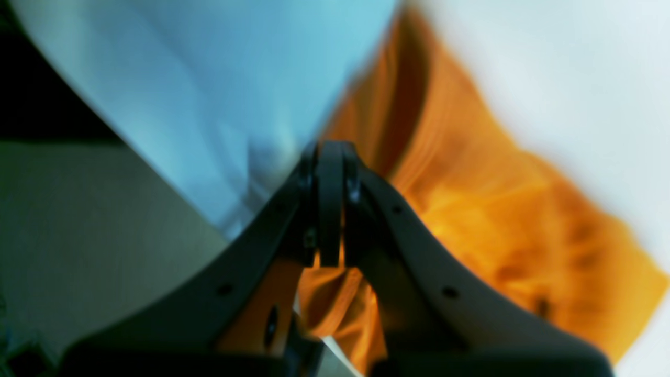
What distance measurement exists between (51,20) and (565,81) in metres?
0.330

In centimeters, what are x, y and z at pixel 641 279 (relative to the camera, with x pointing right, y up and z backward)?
(18.4, -5.5, -17.0)

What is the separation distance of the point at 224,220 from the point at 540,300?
0.213 meters

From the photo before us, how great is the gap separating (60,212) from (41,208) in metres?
0.077

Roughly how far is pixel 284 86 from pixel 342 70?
0.123ft

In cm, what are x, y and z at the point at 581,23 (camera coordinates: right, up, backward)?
(12.9, 8.7, -14.8)

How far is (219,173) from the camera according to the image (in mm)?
202

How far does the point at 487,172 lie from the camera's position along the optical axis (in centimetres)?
16.4

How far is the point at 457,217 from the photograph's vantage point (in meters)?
0.164

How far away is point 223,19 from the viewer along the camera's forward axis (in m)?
0.176

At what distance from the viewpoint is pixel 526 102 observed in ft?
0.531

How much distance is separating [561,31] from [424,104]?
3.09 inches

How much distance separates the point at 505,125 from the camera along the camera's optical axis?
16.6cm

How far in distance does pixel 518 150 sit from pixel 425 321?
15.1 centimetres

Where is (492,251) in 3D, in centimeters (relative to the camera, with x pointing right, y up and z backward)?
(9.1, -3.6, -16.5)

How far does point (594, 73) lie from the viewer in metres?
0.153

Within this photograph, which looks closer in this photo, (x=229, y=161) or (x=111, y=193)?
(x=229, y=161)

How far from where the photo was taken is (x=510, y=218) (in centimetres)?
16.2

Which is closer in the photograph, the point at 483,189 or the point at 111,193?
the point at 483,189

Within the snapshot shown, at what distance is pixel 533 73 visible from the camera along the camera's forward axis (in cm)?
15.8
